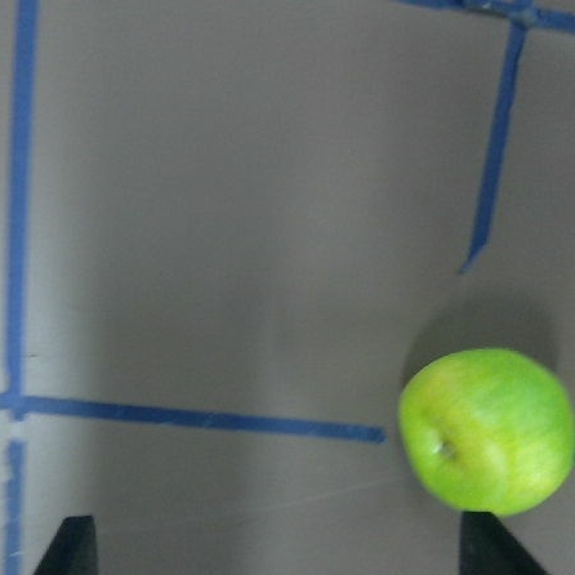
Measured sideways from the fingers, the position of the apple at (487, 431) is 11 cm right.
The apple at (487, 431) lies ahead of the gripper tips, along the gripper axis, by 13 cm.
